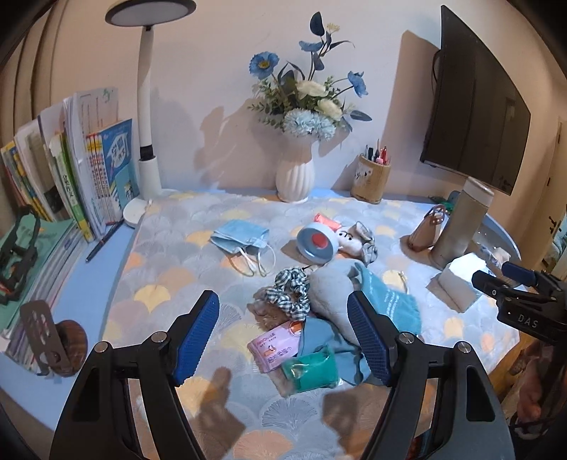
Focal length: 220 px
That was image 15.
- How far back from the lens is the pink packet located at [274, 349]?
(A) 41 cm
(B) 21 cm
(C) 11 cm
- B
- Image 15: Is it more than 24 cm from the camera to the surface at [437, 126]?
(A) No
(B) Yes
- B
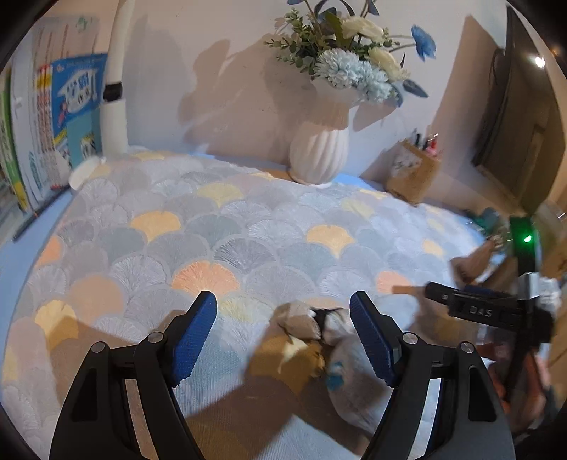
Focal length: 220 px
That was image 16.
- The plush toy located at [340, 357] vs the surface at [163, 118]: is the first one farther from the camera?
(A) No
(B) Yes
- A
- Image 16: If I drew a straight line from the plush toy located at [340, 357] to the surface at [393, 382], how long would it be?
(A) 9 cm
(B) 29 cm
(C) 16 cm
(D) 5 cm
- D
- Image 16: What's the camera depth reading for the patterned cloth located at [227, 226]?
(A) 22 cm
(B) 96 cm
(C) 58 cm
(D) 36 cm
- A
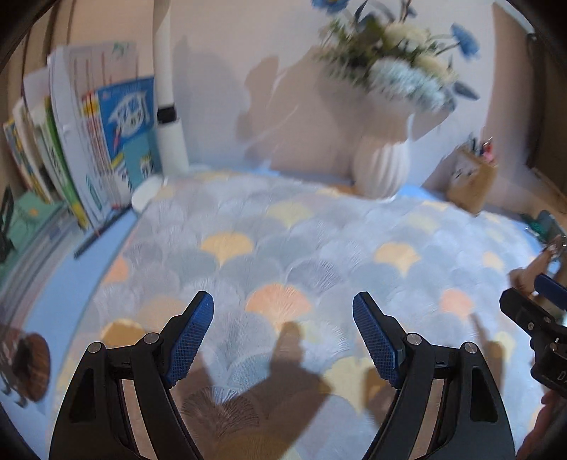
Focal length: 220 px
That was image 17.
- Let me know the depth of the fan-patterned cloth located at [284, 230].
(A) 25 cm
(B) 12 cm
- A
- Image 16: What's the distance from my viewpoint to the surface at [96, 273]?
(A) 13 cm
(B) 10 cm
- A
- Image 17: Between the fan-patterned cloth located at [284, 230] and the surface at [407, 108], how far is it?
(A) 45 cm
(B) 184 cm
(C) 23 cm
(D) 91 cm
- C
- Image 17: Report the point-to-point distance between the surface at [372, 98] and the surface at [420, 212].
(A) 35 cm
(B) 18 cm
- B
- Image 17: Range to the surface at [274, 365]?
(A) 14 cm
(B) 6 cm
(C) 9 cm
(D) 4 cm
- A
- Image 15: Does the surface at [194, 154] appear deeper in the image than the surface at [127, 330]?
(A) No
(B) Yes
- B
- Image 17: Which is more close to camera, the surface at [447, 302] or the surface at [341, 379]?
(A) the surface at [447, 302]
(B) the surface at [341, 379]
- B
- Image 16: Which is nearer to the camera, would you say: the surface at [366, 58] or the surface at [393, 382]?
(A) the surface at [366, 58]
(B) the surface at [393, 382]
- B
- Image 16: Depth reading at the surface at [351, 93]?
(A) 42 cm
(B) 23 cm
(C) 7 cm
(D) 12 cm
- B
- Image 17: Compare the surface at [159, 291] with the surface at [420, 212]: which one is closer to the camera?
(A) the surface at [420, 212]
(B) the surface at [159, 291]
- B
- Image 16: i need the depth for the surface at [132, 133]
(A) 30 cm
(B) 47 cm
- A
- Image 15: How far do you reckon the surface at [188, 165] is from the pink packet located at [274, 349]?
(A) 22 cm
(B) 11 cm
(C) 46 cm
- C
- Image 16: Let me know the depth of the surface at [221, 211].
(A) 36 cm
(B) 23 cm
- B
